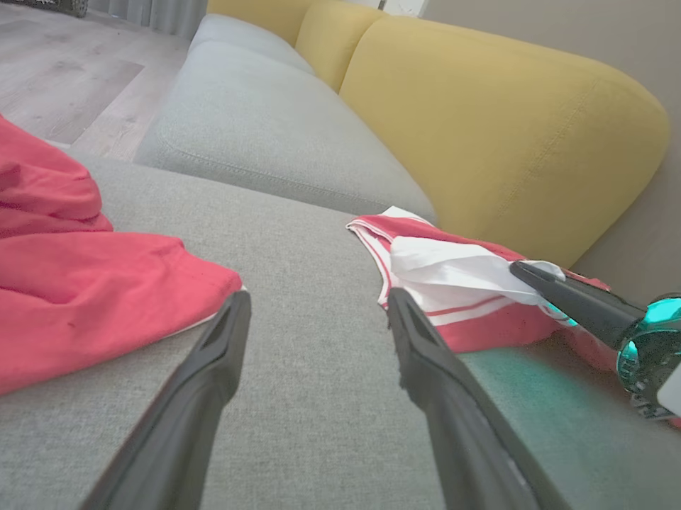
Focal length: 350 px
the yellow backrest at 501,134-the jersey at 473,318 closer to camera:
jersey
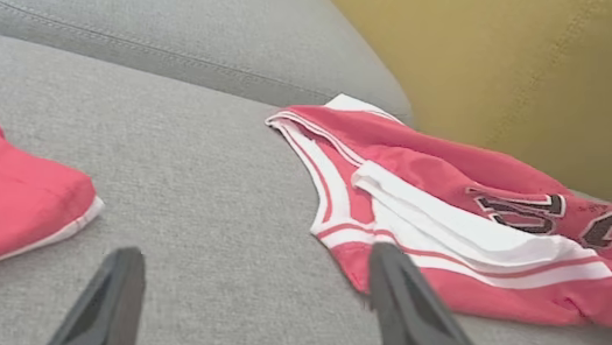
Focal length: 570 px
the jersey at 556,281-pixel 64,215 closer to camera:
pixel 64,215
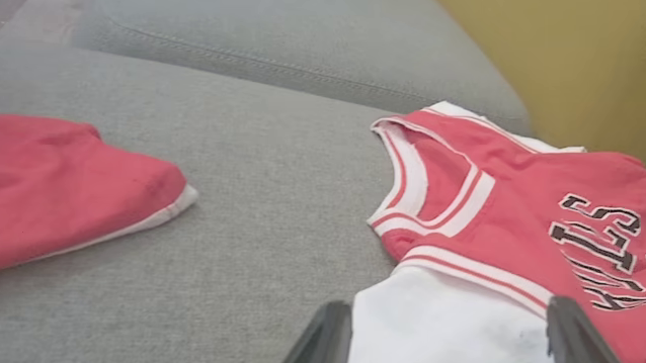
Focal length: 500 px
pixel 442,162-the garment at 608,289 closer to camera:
garment at 608,289
